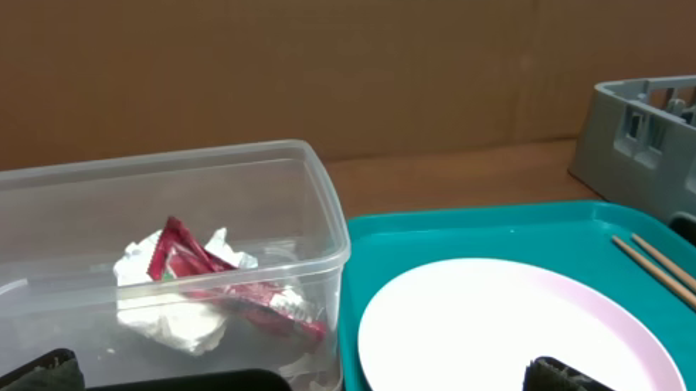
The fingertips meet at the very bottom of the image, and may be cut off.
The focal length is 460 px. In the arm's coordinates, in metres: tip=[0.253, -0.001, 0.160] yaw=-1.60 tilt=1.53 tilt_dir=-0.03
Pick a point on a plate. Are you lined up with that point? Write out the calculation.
Plate: pixel (468, 316)
Spot straight below the gripper: below the picture
Error right in the picture ≈ 0.112 m
Error up in the picture ≈ 0.190 m
Picture right, in the arm's axes = (cos(yaw), sin(yaw)) = (cos(-1.60), sin(-1.60)) = (-0.029, -1.000)
Picture up, in the arm's axes = (-sin(yaw), cos(yaw)) = (1.000, -0.029)
Move = error right × picture right + error up × picture up = 0.112 × (-0.029, -1.000) + 0.190 × (1.000, -0.029) = (0.187, -0.118) m
Target = tip + move = (0.253, -0.001) + (0.187, -0.118) = (0.440, -0.119) m
Length of the move = √(0.187² + (-0.118)²) = 0.221 m
Lined up (within 0.02 m)? 0.221 ≥ 0.02, so no
